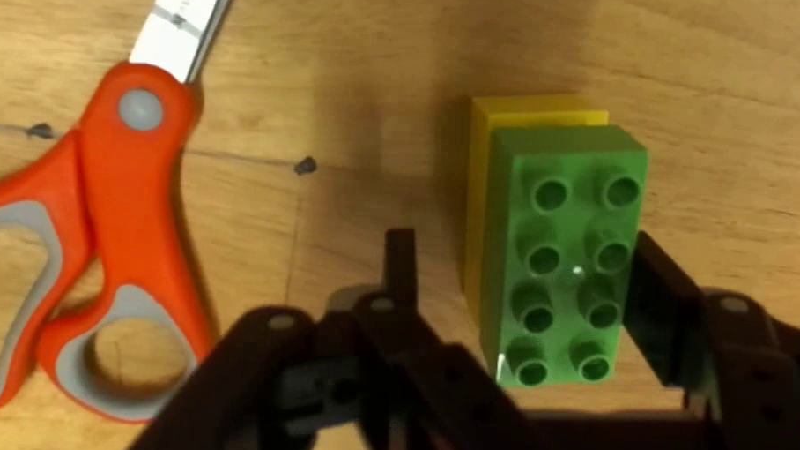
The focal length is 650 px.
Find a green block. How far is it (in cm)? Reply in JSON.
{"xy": [568, 172], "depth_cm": 14.5}
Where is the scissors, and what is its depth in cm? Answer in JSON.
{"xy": [86, 196], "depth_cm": 16.8}
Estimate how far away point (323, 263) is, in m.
0.194
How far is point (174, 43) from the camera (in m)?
0.158
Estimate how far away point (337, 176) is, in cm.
18.4
